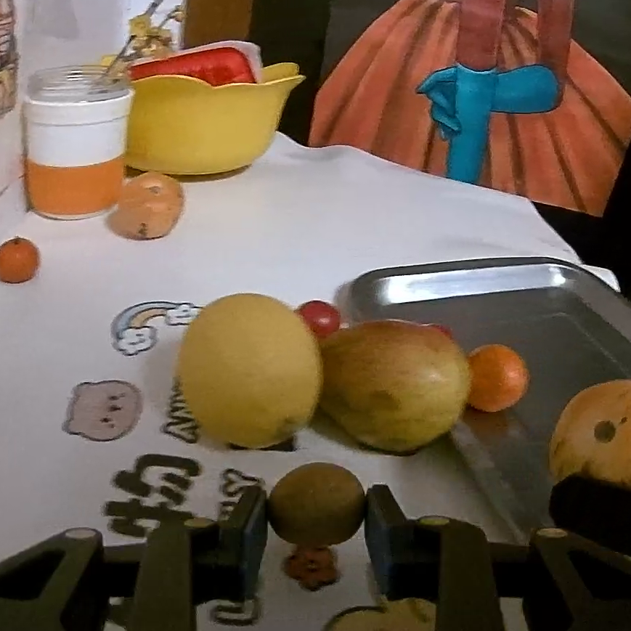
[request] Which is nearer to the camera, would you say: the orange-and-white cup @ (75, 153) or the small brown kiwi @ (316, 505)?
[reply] small brown kiwi
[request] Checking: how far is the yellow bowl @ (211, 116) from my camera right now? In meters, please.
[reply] 0.392
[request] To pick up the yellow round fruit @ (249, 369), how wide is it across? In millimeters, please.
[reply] 54
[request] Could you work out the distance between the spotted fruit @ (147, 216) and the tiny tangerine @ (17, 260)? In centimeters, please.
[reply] 9.2
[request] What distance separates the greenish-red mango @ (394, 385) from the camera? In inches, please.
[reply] 7.6
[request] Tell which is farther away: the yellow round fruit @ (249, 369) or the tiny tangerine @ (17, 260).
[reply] tiny tangerine
